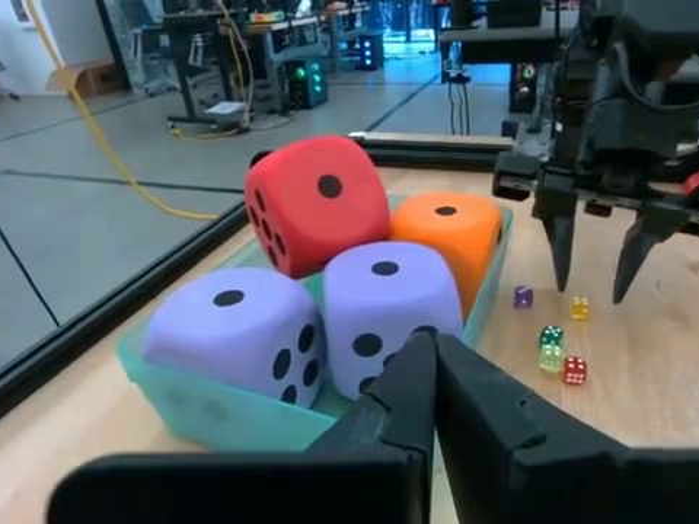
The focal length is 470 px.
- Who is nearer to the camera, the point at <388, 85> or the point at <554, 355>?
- The point at <554, 355>
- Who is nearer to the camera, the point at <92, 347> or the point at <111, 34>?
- The point at <92, 347>
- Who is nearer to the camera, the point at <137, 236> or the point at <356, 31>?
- The point at <137, 236>
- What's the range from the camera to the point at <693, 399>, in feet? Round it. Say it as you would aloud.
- One foot
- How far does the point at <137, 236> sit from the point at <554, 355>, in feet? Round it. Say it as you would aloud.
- Eight feet
